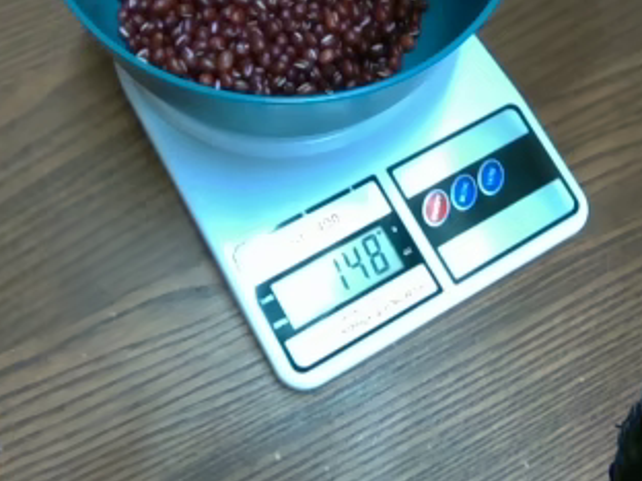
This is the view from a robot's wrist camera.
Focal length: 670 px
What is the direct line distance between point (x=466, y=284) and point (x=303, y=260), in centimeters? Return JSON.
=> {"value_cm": 7}
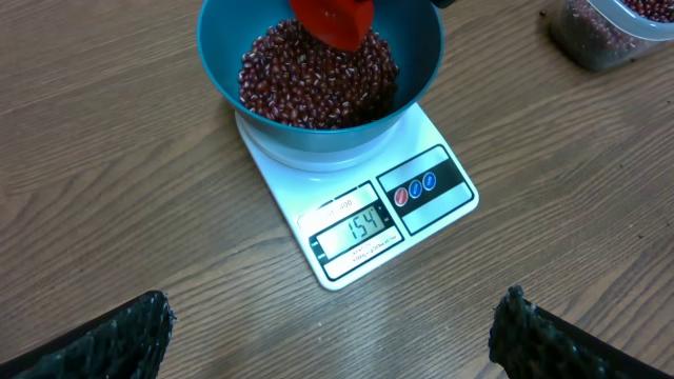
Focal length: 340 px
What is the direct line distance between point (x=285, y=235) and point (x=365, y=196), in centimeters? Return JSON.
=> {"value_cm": 7}
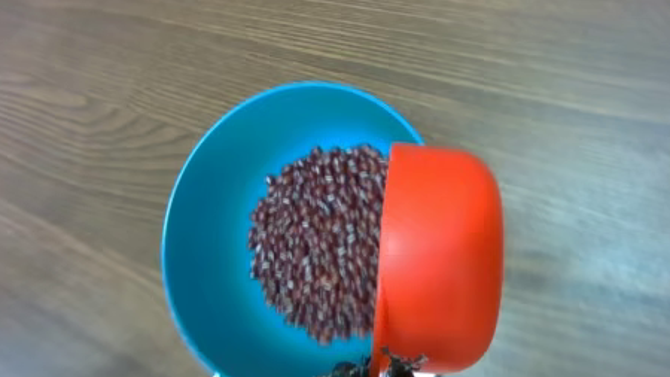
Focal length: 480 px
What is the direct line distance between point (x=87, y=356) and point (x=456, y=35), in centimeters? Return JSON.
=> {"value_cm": 40}
